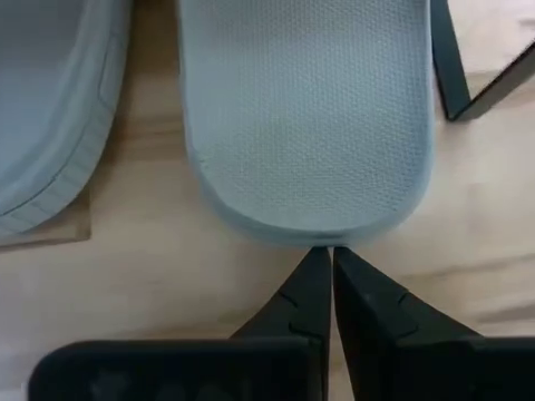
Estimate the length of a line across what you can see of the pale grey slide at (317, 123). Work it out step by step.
Real size ≈ 7.7 cm
Edge pixels: (186, 123), (433, 123)
Size in the image = 433 − 186 = 247 px
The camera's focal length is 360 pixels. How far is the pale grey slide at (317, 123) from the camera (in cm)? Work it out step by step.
Depth = focal length × real size ÷ size in the image = 360 × 7.7 ÷ 247 = 11.2 cm
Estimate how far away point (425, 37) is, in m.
0.114
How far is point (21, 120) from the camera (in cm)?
10.2
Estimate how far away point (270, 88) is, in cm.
11.3
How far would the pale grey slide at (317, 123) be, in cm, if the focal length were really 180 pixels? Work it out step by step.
Depth = focal length × real size ÷ size in the image = 180 × 7.7 ÷ 247 = 5.6 cm
